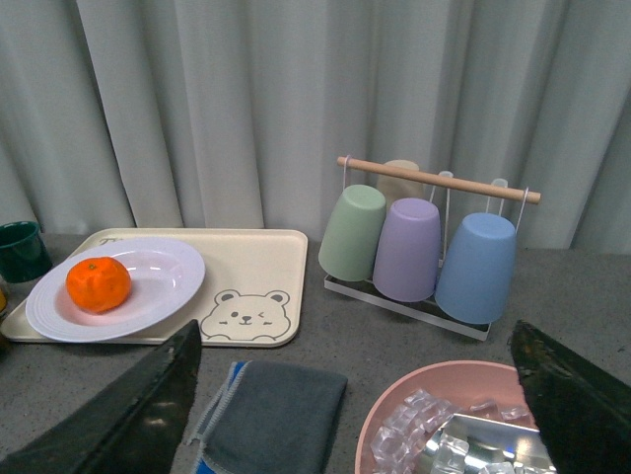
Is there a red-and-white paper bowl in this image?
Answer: No
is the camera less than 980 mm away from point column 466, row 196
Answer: Yes
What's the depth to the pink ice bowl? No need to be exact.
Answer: 311 mm
